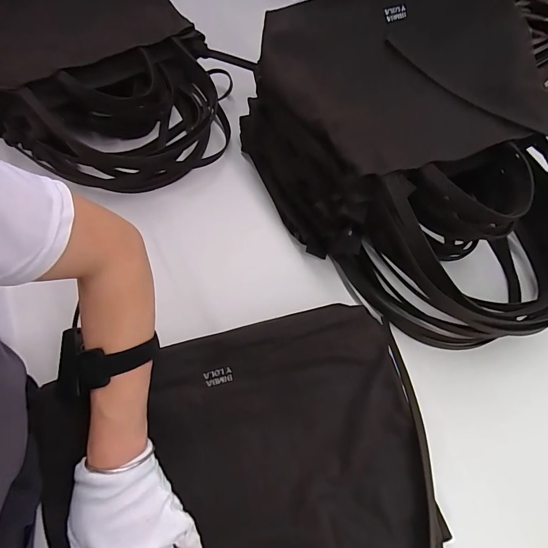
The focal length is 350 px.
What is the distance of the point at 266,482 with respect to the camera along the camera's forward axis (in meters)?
0.412

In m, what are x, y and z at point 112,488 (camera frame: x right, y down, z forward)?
(-0.148, 0.193, 0.344)

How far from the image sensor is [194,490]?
402mm

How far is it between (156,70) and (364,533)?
746mm

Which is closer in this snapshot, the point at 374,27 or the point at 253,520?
the point at 253,520

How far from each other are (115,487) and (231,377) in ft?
0.477

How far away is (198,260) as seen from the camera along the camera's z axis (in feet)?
1.825

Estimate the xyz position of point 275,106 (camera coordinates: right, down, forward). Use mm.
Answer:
(2, -247, 482)

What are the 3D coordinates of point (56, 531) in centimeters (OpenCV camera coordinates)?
(-21.5, 25.1, 37.6)

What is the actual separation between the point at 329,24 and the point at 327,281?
1.262 feet

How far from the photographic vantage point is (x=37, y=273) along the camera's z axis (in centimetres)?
25.6

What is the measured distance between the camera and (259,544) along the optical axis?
1.274ft

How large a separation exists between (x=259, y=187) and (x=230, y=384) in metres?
0.338

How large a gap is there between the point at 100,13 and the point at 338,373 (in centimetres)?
77.1

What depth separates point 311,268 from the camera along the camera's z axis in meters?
0.557

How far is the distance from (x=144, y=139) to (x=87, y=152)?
13.6cm

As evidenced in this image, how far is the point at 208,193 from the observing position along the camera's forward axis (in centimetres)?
58.8

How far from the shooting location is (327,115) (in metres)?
0.416

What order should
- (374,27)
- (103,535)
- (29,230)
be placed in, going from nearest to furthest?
1. (29,230)
2. (103,535)
3. (374,27)

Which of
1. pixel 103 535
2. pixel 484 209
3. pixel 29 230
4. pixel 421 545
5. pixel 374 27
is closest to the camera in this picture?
pixel 29 230

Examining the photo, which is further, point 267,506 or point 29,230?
point 267,506

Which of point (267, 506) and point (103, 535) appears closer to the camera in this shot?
point (103, 535)

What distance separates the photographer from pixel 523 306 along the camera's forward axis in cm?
45.8
